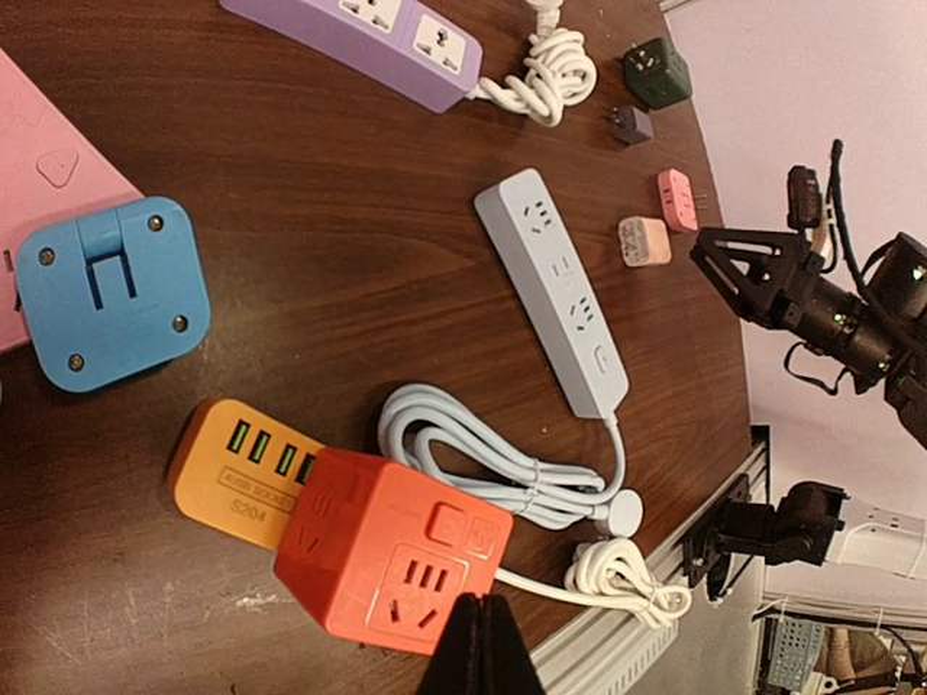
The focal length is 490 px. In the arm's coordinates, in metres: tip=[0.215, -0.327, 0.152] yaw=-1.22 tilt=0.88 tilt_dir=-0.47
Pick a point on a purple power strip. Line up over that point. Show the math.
Purple power strip: at (397, 42)
Spot straight below the gripper: (357, 555)
Gap right in the image ≈ 0.034 m
Gap up in the image ≈ 0.243 m
Image right, in the arm's axes = (cos(yaw), sin(yaw)) = (cos(-1.22), sin(-1.22)) = (0.344, -0.939)
Image up, in the arm's axes = (-sin(yaw), cos(yaw)) = (0.939, 0.344)
Move = gap right × image right + gap up × image up = 0.034 × (0.344, -0.939) + 0.243 × (0.939, 0.344) = (0.240, 0.052) m
Target = tip + move = (0.215, -0.327) + (0.240, 0.052) = (0.455, -0.275) m
Length of the move = √(0.240² + 0.052²) = 0.246 m
Lined up to begin with (within 0.02 m)? 0.246 ≥ 0.02, so no
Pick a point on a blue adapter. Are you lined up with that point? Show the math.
Blue adapter: at (110, 283)
Spot straight below the gripper: (357, 555)
Gap right in the image ≈ -0.075 m
Gap up in the image ≈ 0.082 m
Image right, in the arm's axes = (cos(yaw), sin(yaw)) = (cos(-1.22), sin(-1.22)) = (0.344, -0.939)
Image up, in the arm's axes = (-sin(yaw), cos(yaw)) = (0.939, 0.344)
Move = gap right × image right + gap up × image up = -0.075 × (0.344, -0.939) + 0.082 × (0.939, 0.344) = (0.051, 0.099) m
Target = tip + move = (0.215, -0.327) + (0.051, 0.099) = (0.266, -0.228) m
Length of the move = √(0.051² + 0.099²) = 0.111 m
Lined up (within 0.02 m)? 0.111 ≥ 0.02, so no
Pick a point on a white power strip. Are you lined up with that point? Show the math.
White power strip: at (519, 216)
Spot straight below the gripper: (357, 555)
Gap right in the image ≈ 0.130 m
Gap up in the image ≈ 0.162 m
Image right, in the arm's axes = (cos(yaw), sin(yaw)) = (cos(-1.22), sin(-1.22)) = (0.344, -0.939)
Image up, in the arm's axes = (-sin(yaw), cos(yaw)) = (0.939, 0.344)
Move = gap right × image right + gap up × image up = 0.130 × (0.344, -0.939) + 0.162 × (0.939, 0.344) = (0.197, -0.066) m
Target = tip + move = (0.215, -0.327) + (0.197, -0.066) = (0.412, -0.393) m
Length of the move = √(0.197² + (-0.066)²) = 0.208 m
Lined up (within 0.02 m)? 0.208 ≥ 0.02, so no
